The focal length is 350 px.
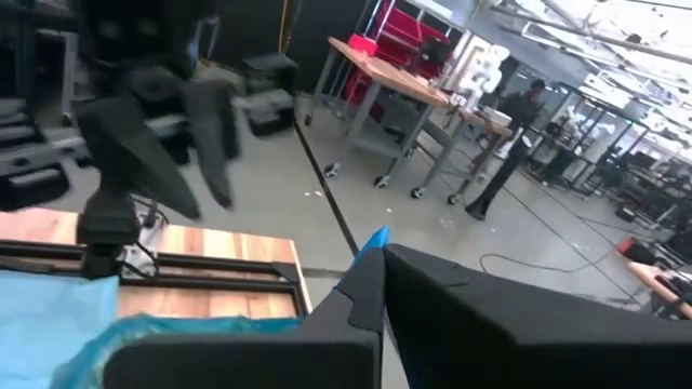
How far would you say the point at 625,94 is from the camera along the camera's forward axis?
16.288 feet

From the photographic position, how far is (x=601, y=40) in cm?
487.1

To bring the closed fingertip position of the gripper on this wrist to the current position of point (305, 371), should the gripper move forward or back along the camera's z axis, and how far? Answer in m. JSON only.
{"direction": "back", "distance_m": 0.074}

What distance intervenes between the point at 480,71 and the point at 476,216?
157.3 cm

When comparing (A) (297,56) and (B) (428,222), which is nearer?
(B) (428,222)

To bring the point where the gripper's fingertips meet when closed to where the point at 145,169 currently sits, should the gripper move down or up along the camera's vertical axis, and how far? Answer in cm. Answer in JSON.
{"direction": "up", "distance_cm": 3.3}

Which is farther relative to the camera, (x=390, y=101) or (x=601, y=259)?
(x=601, y=259)

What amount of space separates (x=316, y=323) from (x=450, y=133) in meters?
3.591

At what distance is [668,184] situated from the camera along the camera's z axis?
4833mm

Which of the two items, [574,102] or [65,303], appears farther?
[574,102]

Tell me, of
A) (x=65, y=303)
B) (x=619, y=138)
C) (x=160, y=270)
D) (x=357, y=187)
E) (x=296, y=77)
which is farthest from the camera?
(x=619, y=138)

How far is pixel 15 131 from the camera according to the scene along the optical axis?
178 mm

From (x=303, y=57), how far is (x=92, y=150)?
491.6cm

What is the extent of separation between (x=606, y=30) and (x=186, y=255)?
19.913 ft

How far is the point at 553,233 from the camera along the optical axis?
4426mm

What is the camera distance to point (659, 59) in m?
4.623

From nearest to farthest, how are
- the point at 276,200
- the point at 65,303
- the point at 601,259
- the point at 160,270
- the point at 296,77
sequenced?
the point at 296,77
the point at 65,303
the point at 160,270
the point at 276,200
the point at 601,259

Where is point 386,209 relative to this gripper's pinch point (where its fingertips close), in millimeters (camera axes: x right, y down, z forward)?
(345, 95, 3078)

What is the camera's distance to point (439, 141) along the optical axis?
11.408 feet

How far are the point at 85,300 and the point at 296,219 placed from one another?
1917 mm

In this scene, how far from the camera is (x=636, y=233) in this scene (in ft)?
16.502

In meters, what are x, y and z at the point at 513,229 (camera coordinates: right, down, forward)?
(1.919, 0.383, 4.040)

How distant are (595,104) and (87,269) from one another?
20.640 ft

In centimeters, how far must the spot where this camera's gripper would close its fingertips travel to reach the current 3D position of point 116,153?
16.1

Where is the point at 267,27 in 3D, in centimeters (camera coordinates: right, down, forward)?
(-100.4, -212.8, 438.0)

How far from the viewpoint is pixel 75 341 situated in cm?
50.6

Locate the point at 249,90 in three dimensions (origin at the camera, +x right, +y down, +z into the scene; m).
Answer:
(-0.068, -0.074, 0.243)
